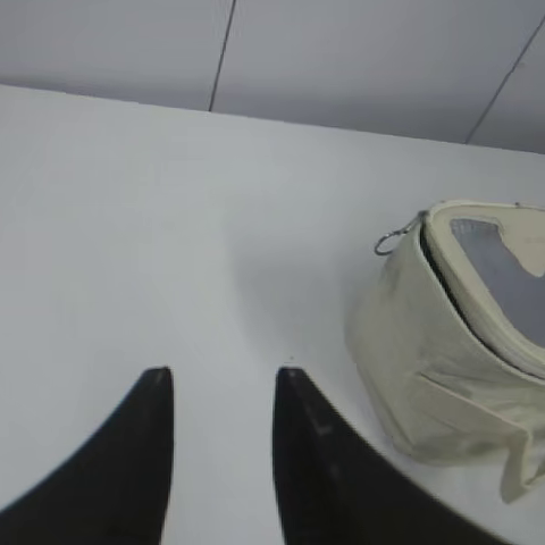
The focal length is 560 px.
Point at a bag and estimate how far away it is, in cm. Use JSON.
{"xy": [459, 335], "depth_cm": 33.8}
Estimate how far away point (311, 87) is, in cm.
65.3
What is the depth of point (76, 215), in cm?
49.8
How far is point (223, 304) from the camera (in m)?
0.467
